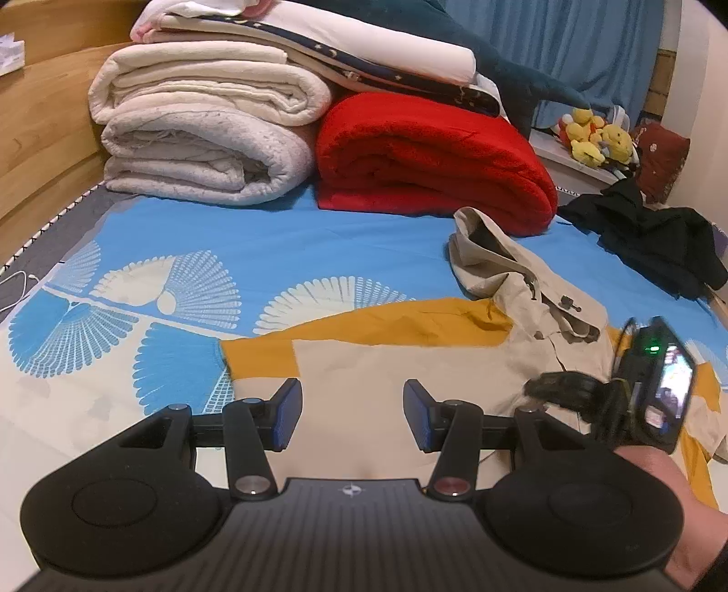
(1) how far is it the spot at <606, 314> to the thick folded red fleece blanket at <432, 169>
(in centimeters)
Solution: 44.4 centimeters
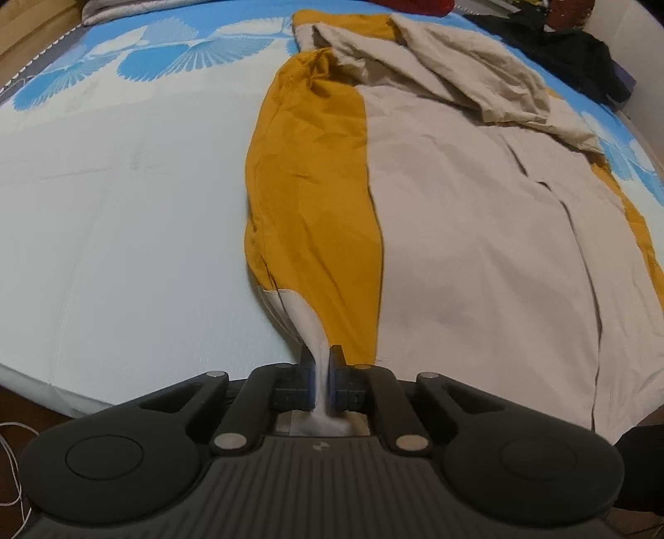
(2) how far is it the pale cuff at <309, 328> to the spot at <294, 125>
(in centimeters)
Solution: 18.3 centimeters
